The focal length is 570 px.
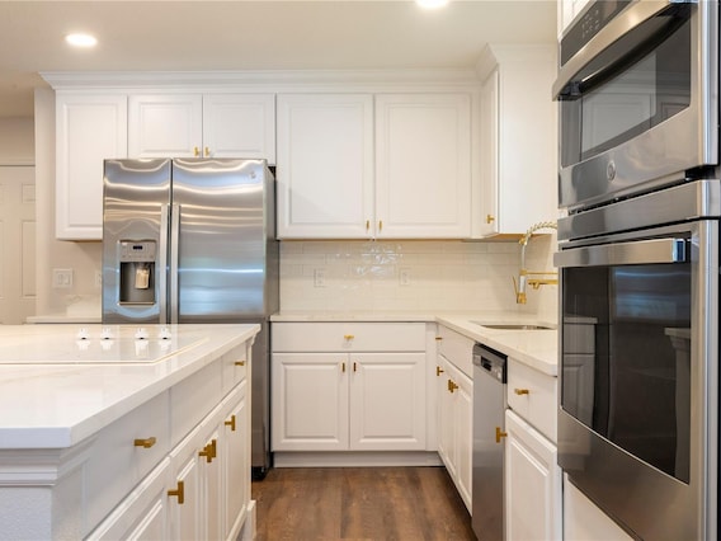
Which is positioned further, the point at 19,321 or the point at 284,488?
the point at 19,321

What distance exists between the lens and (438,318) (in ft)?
10.6

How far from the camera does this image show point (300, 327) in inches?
129

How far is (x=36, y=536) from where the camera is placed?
749mm

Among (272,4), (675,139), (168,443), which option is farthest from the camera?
(272,4)

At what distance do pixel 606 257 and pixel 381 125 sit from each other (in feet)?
8.34

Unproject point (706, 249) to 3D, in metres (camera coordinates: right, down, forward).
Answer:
(0.52, -0.03, 0.87)

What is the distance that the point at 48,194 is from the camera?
375 centimetres

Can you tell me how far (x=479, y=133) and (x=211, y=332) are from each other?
2.21 m

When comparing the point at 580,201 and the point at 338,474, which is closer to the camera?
the point at 580,201

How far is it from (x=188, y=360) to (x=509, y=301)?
9.34ft

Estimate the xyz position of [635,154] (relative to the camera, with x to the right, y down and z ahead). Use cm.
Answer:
(49, -21, 104)

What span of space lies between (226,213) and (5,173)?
2.54 meters

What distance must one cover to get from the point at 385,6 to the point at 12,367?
2215mm

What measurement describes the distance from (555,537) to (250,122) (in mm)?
2806

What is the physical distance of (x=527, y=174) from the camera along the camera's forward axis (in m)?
3.19

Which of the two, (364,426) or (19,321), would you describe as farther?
(19,321)

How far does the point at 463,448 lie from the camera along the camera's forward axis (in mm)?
2589

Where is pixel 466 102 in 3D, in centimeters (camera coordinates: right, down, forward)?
(65, -103, 353)

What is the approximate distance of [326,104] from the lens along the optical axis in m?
3.51

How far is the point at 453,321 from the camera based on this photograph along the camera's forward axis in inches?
114

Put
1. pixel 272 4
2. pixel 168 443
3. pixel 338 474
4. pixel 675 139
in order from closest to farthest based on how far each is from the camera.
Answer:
pixel 675 139 < pixel 168 443 < pixel 272 4 < pixel 338 474

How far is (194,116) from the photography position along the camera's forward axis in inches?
137
